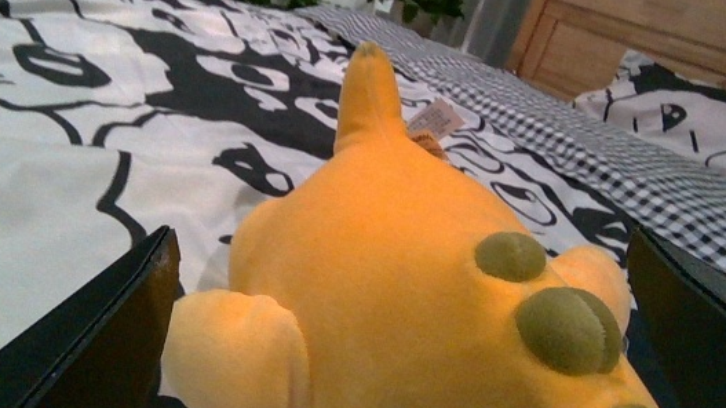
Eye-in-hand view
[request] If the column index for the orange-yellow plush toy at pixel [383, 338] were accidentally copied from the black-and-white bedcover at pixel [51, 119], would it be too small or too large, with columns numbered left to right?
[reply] too small
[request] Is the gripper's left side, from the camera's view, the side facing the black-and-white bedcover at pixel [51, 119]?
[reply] yes
